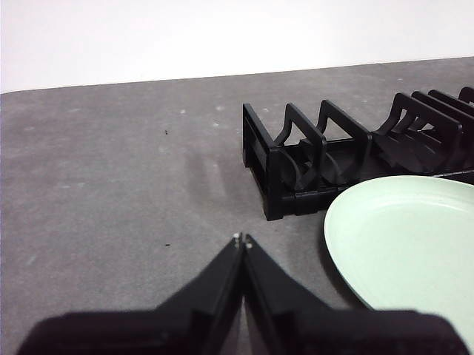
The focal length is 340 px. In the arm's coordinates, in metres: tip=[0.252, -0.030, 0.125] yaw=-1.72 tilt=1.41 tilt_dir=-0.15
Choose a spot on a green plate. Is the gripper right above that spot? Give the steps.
Green plate: at (411, 245)
Going straight down, the gripper lands: below the picture
Gap right in the picture ≈ 0.147 m
Gap up in the picture ≈ 0.127 m
Picture right, in the arm's axes = (cos(yaw), sin(yaw)) = (cos(-1.72), sin(-1.72)) = (-0.149, -0.989)
Picture up, in the arm's axes = (-sin(yaw), cos(yaw)) = (0.989, -0.149)
Move = gap right * picture right + gap up * picture up = 0.147 * (-0.149, -0.989) + 0.127 * (0.989, -0.149) = (0.104, -0.164) m
New position = tip + move = (0.252, -0.030) + (0.104, -0.164) = (0.356, -0.194) m
Distance to move = sqrt(0.104^2 + (-0.164)^2) = 0.194 m
Lined up (within 0.02 m)? 0.194 >= 0.02, so no
